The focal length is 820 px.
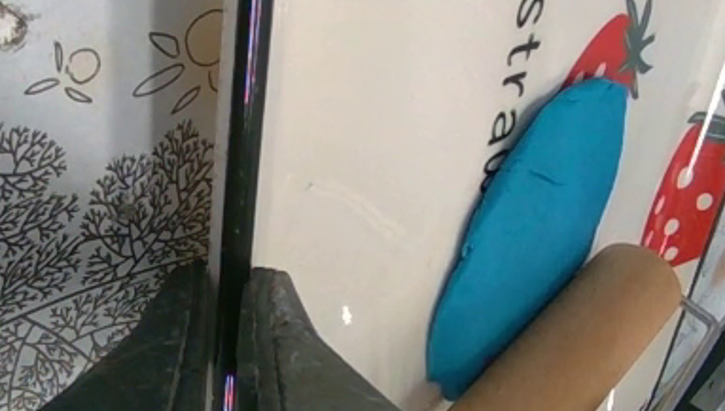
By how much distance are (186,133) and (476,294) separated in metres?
0.12

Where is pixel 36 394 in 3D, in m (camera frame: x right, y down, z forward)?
(-0.056, 0.033, 0.134)

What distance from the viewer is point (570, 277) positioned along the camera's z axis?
281mm

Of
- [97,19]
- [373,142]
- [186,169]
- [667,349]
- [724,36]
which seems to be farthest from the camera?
[667,349]

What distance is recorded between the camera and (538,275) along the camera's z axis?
0.26 m

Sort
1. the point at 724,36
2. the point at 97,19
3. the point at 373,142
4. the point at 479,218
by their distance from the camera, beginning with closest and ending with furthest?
the point at 97,19 → the point at 373,142 → the point at 479,218 → the point at 724,36

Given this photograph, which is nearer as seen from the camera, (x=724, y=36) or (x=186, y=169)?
(x=186, y=169)

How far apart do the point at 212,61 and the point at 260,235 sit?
0.04m

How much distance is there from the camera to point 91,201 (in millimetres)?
127

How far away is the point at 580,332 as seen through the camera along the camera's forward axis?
257 mm

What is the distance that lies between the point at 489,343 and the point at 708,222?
18.1 centimetres

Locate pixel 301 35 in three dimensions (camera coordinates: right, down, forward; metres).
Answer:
(-0.011, -0.031, 0.146)

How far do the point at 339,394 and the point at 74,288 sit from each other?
0.06 meters

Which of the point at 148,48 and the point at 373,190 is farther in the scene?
the point at 373,190

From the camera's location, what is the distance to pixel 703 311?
46.9 centimetres

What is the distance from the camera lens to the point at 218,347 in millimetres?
114

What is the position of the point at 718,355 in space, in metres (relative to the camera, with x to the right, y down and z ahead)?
(0.211, 0.090, 0.526)

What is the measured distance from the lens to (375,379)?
0.716 ft

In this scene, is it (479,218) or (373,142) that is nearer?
(373,142)

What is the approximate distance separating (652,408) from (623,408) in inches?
2.89

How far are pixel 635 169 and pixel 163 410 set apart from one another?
0.25 m

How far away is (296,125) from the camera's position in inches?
6.09

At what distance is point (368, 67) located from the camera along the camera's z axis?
0.538 feet
